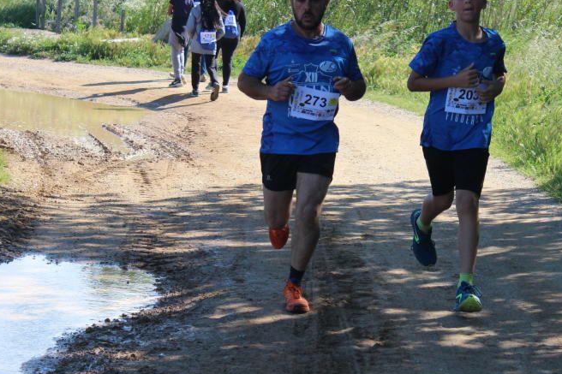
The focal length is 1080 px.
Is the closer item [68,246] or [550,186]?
[68,246]

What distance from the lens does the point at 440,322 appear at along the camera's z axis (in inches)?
238

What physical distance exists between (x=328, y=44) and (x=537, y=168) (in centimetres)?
628

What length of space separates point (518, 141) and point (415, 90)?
727 cm

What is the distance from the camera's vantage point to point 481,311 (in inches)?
247

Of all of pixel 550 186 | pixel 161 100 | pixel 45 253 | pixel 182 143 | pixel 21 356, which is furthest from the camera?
pixel 161 100

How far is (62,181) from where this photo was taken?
10.6 metres

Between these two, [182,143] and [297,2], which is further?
[182,143]

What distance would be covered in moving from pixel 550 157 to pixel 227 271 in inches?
227

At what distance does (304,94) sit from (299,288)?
1.13 metres

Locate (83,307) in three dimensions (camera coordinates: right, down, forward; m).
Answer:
(-1.15, 0.70, 6.37)

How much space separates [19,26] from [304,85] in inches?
985

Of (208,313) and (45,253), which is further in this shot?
(45,253)

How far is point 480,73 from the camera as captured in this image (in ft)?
20.2

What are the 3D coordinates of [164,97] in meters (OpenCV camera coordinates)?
(-1.84, -1.42, 17.23)

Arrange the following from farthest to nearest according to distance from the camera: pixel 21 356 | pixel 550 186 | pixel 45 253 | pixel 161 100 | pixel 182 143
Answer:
pixel 161 100, pixel 182 143, pixel 550 186, pixel 45 253, pixel 21 356

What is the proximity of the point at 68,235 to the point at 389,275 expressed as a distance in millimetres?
2587

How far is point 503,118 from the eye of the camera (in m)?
15.3

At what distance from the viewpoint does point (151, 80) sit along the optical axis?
1974cm

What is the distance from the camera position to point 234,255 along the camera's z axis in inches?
302

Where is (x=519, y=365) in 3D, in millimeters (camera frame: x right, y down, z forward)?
(1177, 884, 5299)

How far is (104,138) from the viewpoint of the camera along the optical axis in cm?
1322

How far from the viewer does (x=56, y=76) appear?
19.9 metres
